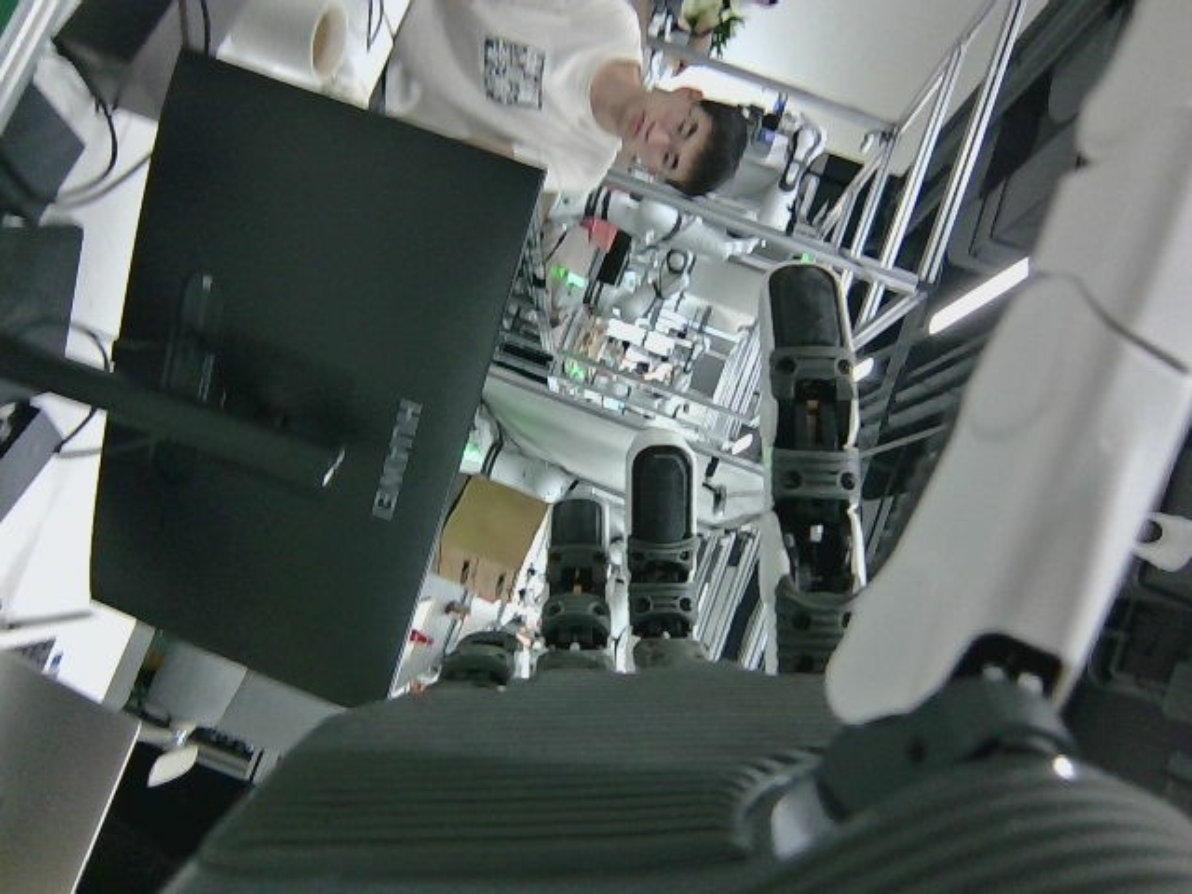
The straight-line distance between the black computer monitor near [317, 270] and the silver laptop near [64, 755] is 0.506 metres.
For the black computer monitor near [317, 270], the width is 0.316 metres.
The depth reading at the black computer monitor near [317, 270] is 0.695 metres.
